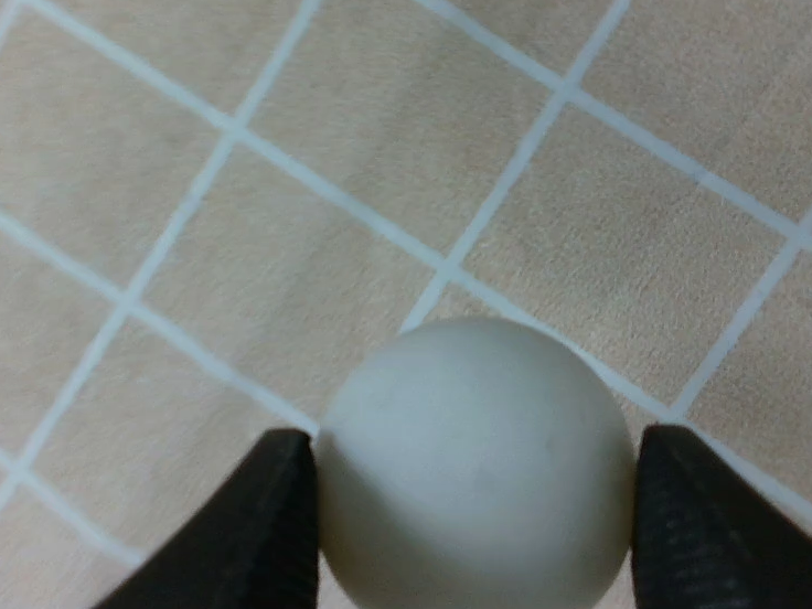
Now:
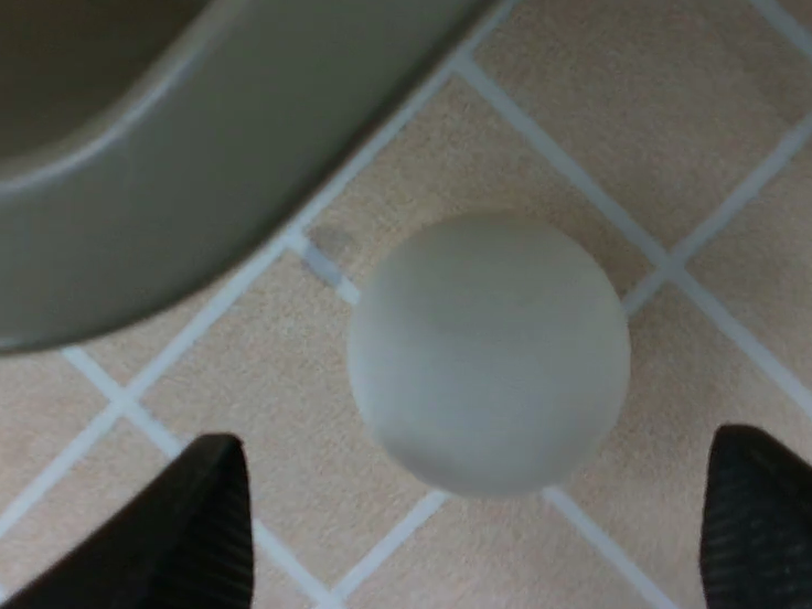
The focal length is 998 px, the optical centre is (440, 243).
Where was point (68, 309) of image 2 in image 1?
moved
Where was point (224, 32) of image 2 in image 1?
moved
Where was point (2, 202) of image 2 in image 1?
moved
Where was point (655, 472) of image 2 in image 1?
out of view
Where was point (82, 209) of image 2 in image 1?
moved
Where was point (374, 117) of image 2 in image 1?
moved
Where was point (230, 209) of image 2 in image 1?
moved
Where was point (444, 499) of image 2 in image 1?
out of view
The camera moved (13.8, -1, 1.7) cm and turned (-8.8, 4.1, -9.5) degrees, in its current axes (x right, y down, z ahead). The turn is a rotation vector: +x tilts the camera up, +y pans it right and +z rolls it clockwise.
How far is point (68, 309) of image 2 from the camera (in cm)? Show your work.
Match in image 1: it moved, so can't triangulate
Depth ~ 6.7 cm
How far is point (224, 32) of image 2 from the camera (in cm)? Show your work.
Match in image 1: it moved, so can't triangulate
Depth ~ 6.4 cm
